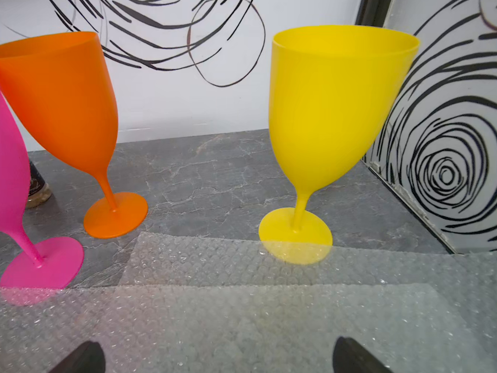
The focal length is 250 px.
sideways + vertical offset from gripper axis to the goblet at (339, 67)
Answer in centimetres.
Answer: Right 6.0 centimetres, up 9.2 centimetres
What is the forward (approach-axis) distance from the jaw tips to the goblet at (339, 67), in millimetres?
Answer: 81 millimetres
